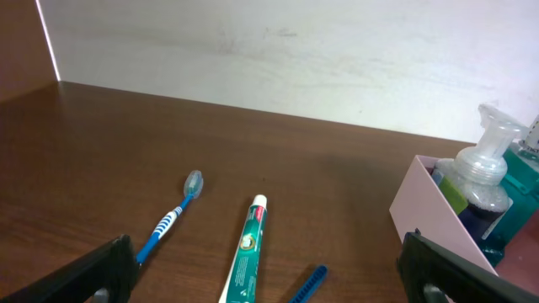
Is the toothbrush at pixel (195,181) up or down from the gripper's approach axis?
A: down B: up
A
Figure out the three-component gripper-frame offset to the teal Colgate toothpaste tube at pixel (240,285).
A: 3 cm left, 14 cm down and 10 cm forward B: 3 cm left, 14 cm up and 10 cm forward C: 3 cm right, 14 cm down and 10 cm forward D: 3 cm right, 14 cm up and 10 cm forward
A
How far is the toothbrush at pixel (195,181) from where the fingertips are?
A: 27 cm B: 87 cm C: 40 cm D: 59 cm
A
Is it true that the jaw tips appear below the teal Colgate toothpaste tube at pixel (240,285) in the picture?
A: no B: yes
A
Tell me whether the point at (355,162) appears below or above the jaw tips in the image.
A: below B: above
B
